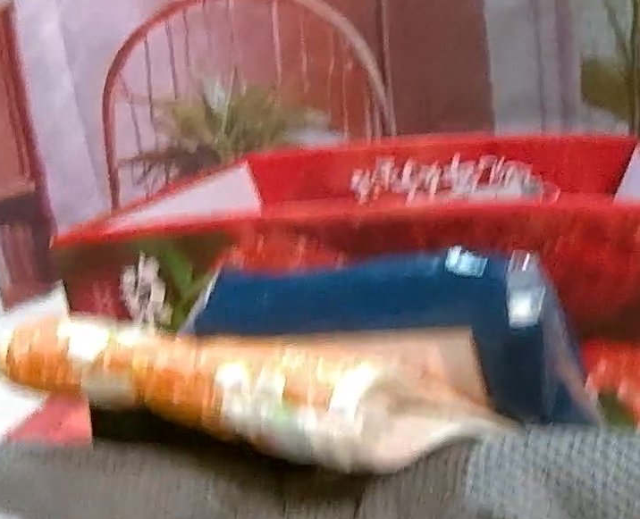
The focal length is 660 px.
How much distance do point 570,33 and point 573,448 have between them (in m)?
0.57

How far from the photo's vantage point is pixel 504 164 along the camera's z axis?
0.47 meters

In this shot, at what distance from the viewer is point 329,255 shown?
28.4 cm

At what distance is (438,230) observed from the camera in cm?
26.2

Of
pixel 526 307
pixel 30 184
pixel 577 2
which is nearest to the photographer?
pixel 526 307

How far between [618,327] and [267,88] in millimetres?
625

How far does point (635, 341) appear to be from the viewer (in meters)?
0.24

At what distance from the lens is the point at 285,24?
2.494 feet

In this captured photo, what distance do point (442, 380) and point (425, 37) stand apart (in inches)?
22.29

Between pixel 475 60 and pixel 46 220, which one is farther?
pixel 46 220

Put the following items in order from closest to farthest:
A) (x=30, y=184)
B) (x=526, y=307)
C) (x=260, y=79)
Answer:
(x=526, y=307), (x=260, y=79), (x=30, y=184)

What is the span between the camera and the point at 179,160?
0.88 metres

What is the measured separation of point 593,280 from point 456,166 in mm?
250

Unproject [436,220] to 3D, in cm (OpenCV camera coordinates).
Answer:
(4.5, -1.6, 26.1)

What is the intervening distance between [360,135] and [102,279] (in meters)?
0.48

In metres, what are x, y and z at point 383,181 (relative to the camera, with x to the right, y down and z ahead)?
(0.047, -0.060, 0.507)

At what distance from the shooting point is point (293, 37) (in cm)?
76.2

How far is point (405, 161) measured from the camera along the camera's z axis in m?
0.50

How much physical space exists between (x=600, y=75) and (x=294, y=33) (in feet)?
1.13

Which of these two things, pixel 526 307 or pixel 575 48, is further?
pixel 575 48

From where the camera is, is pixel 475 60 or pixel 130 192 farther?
pixel 130 192

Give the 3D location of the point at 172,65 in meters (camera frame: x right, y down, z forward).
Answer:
(-0.195, -0.259, 0.839)

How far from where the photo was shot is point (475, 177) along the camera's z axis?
18.79 inches
